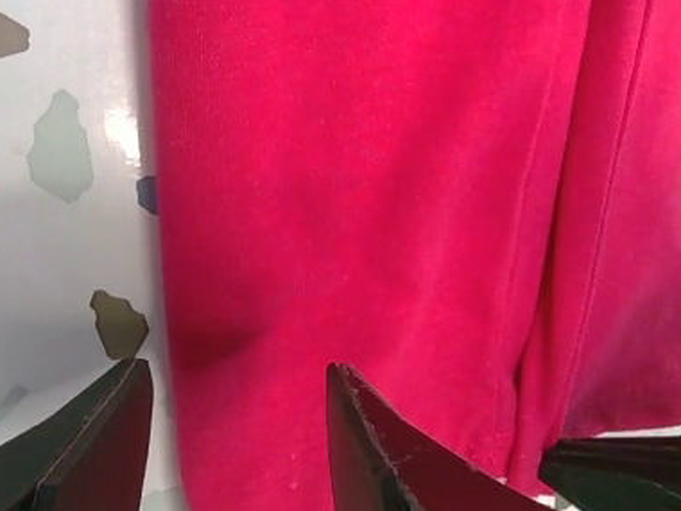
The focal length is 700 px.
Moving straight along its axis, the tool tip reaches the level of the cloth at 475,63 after 6.5 cm.
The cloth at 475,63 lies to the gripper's right.
